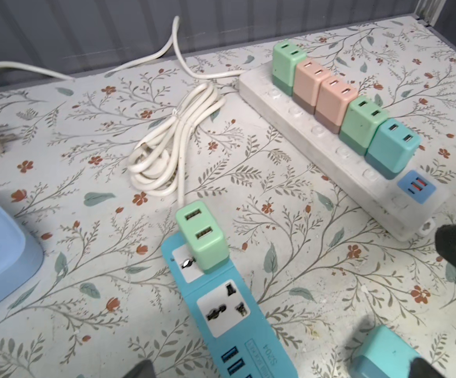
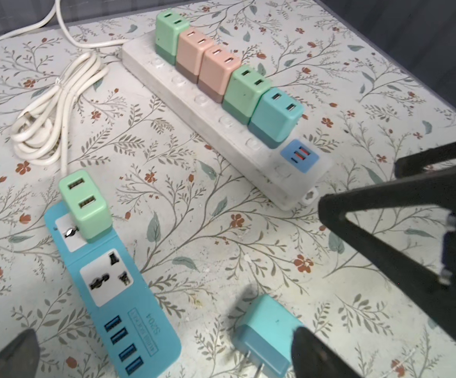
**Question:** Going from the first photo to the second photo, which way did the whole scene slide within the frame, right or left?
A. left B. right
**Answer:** A

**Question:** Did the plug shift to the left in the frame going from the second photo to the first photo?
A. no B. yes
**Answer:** A

